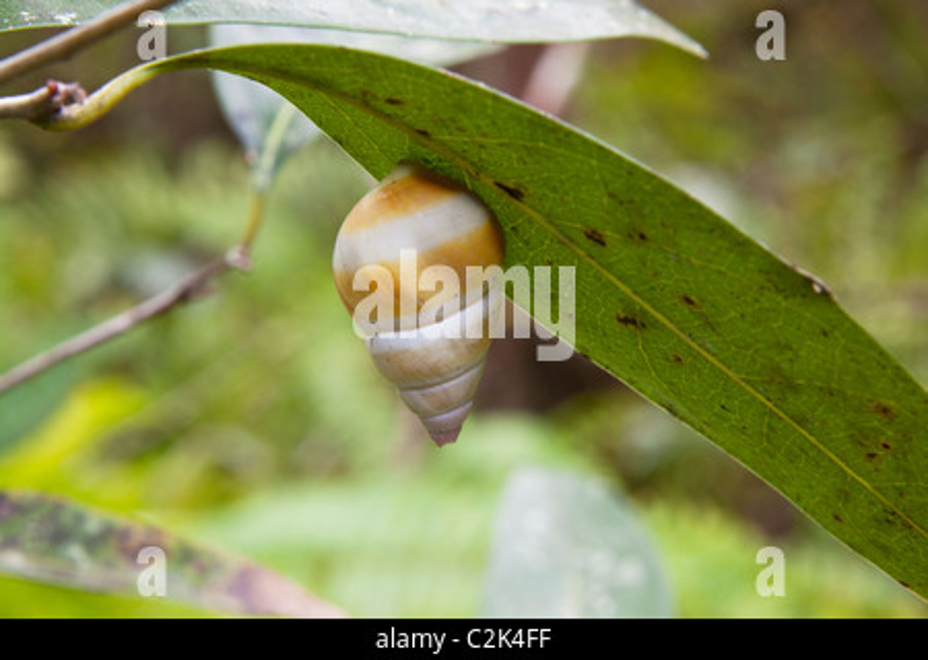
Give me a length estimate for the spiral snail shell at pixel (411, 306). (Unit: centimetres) Around 4.8 cm long.
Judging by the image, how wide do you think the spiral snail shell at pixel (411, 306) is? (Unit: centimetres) Best guess: 2.5 cm.
